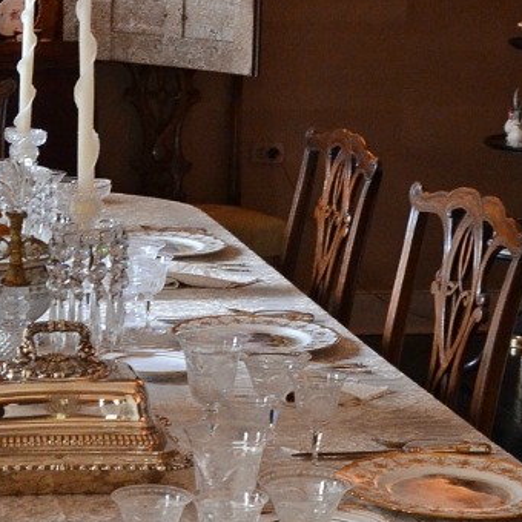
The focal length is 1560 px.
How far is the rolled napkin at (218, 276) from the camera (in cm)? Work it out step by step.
Opposite edges: (167, 271), (257, 282)
True span ≈ 16.5 cm
Apparent span = sqrt((257 - 167)^2 + (282 - 271)^2) = 91 px
Depth = focal length * true span / apparent span = 1560 * 16.5 / 91 = 282.9 cm
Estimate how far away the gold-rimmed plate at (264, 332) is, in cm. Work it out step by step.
Opposite edges: (172, 328), (338, 336)
True span ≈ 25.7 cm
Apparent span = sqrt((338 - 172)^2 + (336 - 328)^2) = 166 px
Depth = focal length * true span / apparent span = 1560 * 25.7 / 166 = 241.5 cm
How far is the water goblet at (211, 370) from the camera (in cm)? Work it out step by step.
Opposite edges: (210, 331), (210, 420)
True span ≈ 10.5 cm
Apparent span = 420 - 331 = 89 px
Depth = focal length * true span / apparent span = 1560 * 10.5 / 89 = 184.0 cm
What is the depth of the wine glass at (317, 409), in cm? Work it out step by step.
Opposite edges: (332, 369), (311, 460)
True span ≈ 10.8 cm
Apparent span = sqrt((332 - 311)^2 + (460 - 369)^2) = 93 px
Depth = focal length * true span / apparent span = 1560 * 10.8 / 93 = 181.2 cm
